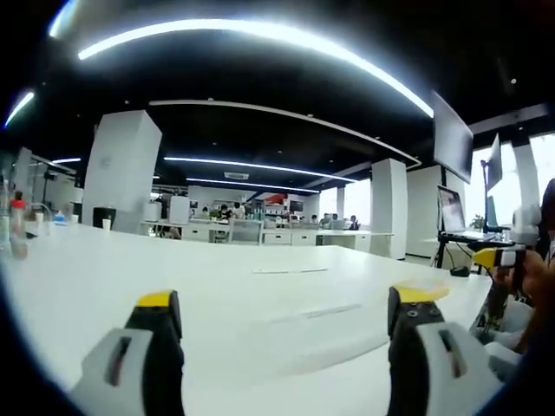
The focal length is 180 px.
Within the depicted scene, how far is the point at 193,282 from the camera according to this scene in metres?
0.44

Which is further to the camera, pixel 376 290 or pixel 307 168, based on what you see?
pixel 307 168

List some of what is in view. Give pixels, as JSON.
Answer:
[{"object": "white table", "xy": [113, 277]}]

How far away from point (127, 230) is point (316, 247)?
185.2 cm

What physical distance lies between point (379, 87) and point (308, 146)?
7.649 feet

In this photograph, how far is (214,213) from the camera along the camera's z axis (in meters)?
5.07

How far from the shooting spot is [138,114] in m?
2.11

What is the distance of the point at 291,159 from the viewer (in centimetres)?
484.9

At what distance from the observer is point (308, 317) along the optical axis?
0.31 metres

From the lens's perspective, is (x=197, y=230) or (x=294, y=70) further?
(x=197, y=230)

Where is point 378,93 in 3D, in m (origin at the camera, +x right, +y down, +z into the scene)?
(1.478, -1.733, 2.075)

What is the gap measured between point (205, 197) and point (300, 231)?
11.232 ft

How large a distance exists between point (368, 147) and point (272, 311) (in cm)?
441.6

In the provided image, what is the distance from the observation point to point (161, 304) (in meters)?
0.07

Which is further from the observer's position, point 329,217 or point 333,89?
point 329,217

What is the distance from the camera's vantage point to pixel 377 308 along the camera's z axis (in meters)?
0.32

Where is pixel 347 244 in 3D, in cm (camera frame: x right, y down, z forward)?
(123.3, 69.0, 319.5)

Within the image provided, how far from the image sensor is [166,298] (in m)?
0.08
